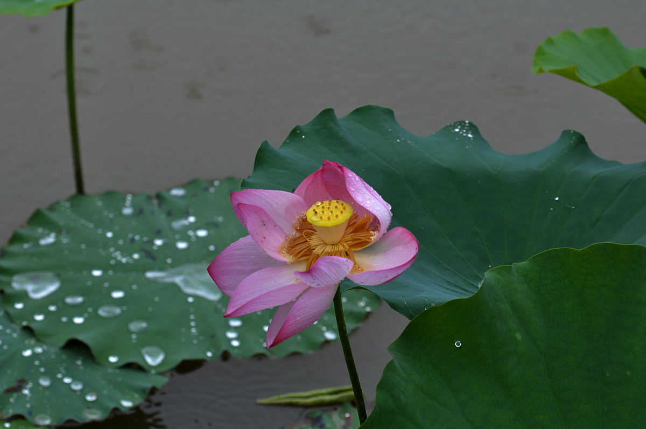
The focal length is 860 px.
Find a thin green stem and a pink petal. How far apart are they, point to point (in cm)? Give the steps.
Thin green stem: pixel (349, 357), depth ≈ 61.4 cm
Pink petal: pixel (345, 192), depth ≈ 61.6 cm
Difference in the image plane ≈ 11.8 cm
Depth difference = 61.6 - 61.4 = 0.2 cm
Straight-line distance = sqrt(difference in the image plane^2 + depth difference^2) = sqrt(11.8^2 + 0.2^2) = 11.8 cm
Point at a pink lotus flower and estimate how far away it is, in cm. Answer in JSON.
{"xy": [309, 248], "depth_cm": 60.1}
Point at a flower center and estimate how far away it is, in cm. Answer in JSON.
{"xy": [329, 233], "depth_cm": 58.6}
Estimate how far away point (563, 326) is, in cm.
61.1
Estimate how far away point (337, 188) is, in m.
0.615
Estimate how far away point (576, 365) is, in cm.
60.3
